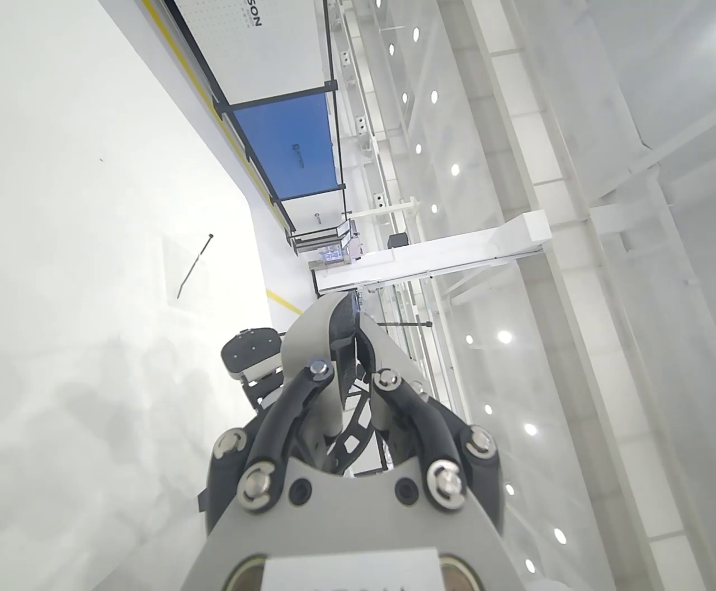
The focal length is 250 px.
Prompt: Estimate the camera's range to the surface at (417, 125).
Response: 4272 mm

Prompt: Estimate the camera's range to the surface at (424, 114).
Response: 4058 mm

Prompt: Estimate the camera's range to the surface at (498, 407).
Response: 3718 mm

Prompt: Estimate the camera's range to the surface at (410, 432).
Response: 74 mm

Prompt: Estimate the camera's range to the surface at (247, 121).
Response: 1773 mm

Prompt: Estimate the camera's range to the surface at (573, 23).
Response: 2510 mm

